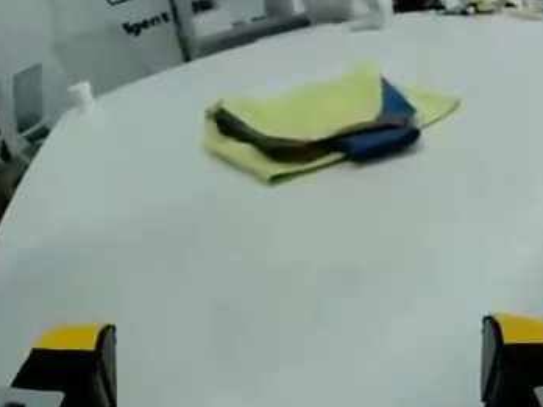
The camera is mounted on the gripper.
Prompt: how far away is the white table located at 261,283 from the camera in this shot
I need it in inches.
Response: Maybe 9in.

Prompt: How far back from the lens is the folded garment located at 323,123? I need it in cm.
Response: Maybe 43cm.

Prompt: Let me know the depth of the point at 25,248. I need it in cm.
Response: I'd estimate 34cm.

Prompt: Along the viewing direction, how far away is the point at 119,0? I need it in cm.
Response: Around 202cm.

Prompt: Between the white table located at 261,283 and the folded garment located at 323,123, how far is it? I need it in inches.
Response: My estimate is 10in.

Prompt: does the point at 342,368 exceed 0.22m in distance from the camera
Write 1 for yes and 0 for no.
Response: 0

